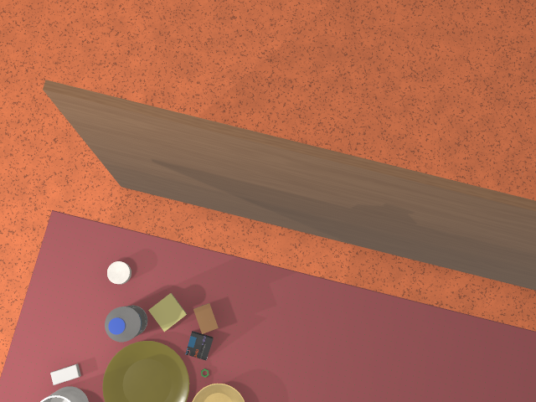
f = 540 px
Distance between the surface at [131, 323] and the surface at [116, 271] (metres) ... 0.183
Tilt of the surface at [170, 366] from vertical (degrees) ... 66
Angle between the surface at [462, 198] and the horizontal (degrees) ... 89
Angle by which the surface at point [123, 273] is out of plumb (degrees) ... 89
